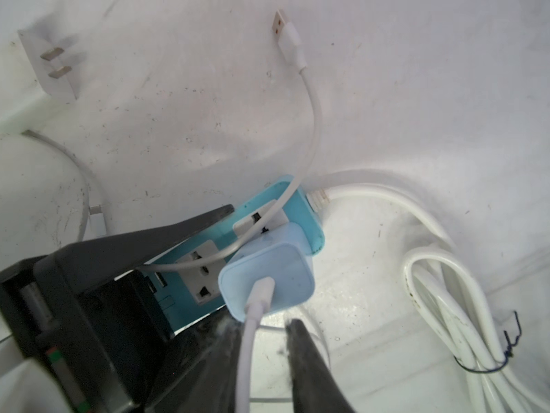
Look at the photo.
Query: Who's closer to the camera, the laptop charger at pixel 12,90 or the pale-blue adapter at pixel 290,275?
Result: the pale-blue adapter
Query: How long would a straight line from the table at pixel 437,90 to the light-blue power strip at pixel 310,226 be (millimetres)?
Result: 113 mm
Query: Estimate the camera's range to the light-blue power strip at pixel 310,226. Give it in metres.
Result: 0.149 m
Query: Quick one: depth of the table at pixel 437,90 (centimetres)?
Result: 15.0 cm
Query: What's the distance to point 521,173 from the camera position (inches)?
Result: 6.0 in
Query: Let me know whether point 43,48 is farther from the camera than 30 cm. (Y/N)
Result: N
